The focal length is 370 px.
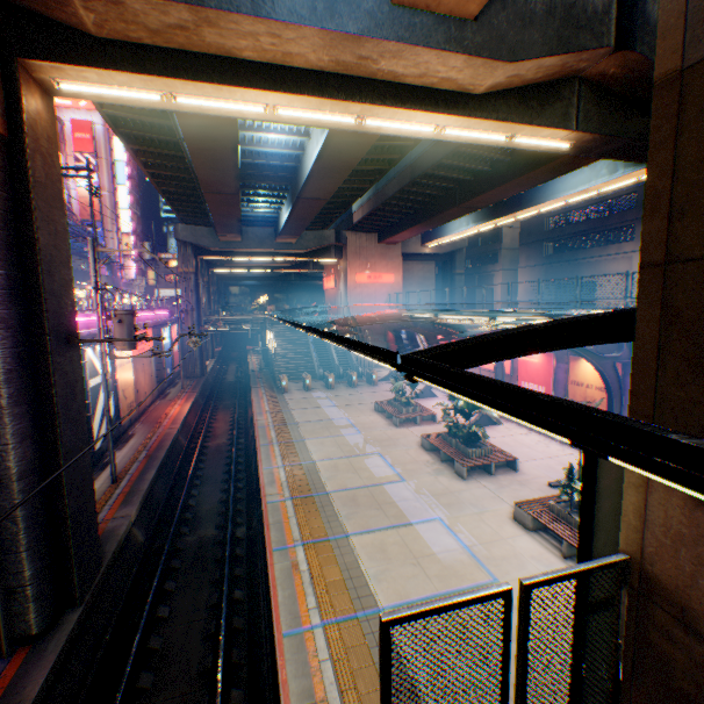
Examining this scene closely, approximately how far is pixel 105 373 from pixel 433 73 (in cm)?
1548

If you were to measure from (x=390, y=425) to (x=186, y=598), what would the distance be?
13.8m

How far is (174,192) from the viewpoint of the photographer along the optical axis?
2686cm

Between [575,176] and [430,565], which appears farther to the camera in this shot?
[575,176]

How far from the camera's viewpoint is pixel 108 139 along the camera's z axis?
5305 cm

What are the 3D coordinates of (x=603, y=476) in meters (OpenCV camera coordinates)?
(3.12, 1.55, 4.66)

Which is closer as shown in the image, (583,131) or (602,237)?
(583,131)

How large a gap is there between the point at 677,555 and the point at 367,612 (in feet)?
25.0

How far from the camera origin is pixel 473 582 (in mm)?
9733

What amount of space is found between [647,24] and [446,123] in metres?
5.76

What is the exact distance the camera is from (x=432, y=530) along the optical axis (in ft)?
39.3

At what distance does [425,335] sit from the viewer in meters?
28.1

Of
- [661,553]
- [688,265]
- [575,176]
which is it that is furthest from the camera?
[575,176]

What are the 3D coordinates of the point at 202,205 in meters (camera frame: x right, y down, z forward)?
(-11.88, -11.66, 29.32)

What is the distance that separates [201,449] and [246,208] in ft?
63.2

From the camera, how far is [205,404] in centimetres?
3327

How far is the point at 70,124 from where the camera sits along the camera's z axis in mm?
51064

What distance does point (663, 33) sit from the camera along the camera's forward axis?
10.0 feet

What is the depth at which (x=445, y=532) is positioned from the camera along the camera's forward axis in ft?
38.9

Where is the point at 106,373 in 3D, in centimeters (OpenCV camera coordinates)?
(-998, 88, 1498)

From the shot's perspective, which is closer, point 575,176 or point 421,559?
point 421,559

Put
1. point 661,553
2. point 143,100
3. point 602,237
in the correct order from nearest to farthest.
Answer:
point 661,553, point 143,100, point 602,237

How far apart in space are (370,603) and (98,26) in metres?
14.1
